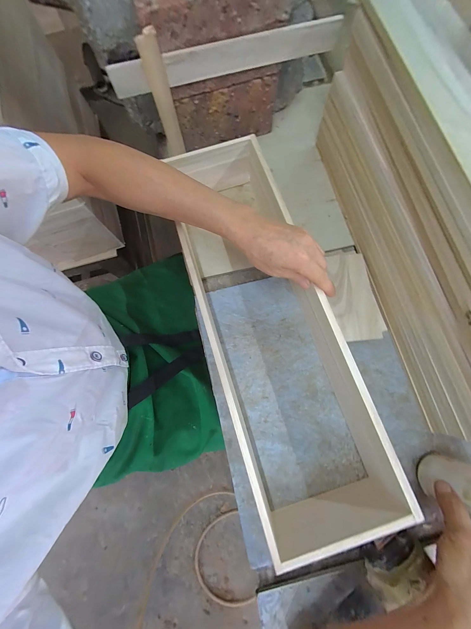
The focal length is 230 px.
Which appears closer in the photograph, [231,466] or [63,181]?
[63,181]

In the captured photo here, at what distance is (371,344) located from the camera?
372 millimetres

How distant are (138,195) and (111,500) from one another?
1170mm

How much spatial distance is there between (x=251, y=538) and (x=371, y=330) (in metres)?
0.348

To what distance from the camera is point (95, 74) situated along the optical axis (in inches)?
16.10

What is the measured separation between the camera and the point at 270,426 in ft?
1.142

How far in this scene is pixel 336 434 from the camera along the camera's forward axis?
1.123ft

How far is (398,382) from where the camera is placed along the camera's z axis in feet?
1.171

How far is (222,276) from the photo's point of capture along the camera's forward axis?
42.1 cm

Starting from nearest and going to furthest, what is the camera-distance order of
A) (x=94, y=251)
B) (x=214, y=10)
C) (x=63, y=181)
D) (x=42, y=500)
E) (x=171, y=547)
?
(x=42, y=500) < (x=63, y=181) < (x=214, y=10) < (x=94, y=251) < (x=171, y=547)

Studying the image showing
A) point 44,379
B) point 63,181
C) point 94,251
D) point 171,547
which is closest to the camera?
point 44,379

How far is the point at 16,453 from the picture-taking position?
0.535ft

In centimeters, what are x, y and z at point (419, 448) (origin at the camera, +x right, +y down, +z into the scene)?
(27.0, 19.7, 33.4)

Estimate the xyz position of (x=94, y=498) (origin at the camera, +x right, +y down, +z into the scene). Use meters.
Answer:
(-0.568, 0.744, 0.917)

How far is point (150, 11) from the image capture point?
0.292m

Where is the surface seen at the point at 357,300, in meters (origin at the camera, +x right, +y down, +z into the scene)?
(0.201, -0.023, 0.374)

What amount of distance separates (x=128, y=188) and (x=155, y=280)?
249mm

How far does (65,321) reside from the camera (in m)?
0.231

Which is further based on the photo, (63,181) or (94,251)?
(94,251)

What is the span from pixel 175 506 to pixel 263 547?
78.6cm

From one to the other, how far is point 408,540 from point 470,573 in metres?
0.064

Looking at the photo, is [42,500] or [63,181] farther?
[63,181]

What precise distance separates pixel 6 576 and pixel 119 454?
25.9 cm
